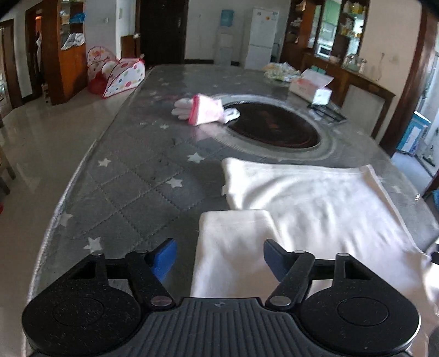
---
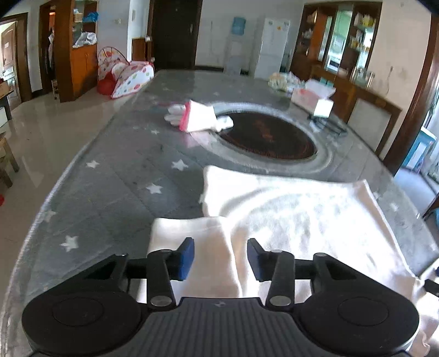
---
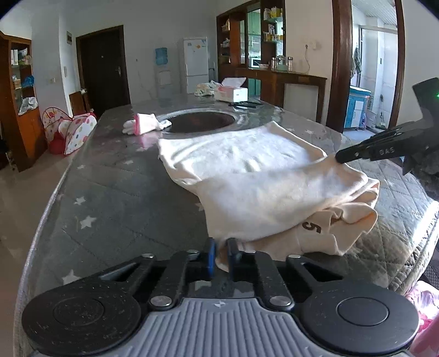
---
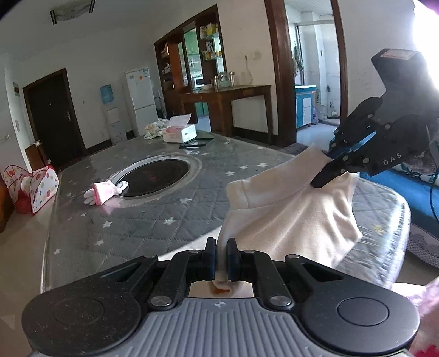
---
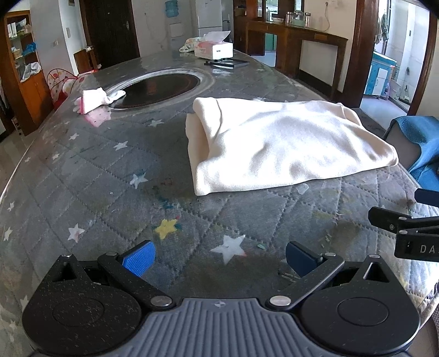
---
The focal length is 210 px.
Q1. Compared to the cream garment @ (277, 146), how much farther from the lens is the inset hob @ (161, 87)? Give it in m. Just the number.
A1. 0.215

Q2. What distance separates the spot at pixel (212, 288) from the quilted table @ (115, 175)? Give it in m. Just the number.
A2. 0.177

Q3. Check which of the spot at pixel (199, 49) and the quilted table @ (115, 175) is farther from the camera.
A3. spot at pixel (199, 49)

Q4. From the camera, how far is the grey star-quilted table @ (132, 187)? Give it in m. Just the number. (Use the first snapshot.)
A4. 0.244

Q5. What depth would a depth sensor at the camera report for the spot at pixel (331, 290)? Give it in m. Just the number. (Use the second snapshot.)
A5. 0.059

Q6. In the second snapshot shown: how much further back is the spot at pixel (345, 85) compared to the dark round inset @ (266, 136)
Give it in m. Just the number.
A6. 0.947

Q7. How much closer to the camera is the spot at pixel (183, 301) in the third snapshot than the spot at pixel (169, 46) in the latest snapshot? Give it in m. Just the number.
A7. 3.199

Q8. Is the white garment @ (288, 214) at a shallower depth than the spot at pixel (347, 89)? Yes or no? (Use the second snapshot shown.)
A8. yes

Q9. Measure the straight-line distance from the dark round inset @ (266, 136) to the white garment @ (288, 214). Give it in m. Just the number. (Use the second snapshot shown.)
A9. 0.211

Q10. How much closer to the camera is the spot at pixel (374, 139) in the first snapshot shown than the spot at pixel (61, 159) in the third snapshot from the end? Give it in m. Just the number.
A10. 0.371

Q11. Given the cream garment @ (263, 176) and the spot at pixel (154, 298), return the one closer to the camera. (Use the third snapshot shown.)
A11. spot at pixel (154, 298)

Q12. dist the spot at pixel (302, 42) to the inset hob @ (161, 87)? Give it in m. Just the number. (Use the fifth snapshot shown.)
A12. 2.529

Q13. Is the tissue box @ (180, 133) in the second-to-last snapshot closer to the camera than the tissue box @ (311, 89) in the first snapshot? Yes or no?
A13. no

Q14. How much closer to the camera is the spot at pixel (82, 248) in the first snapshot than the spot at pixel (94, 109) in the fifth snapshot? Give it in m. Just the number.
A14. 0.209

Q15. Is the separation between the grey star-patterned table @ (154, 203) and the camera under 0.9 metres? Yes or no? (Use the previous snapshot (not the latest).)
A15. yes

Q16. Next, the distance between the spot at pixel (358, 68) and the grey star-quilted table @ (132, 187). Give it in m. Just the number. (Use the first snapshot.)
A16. 2.494

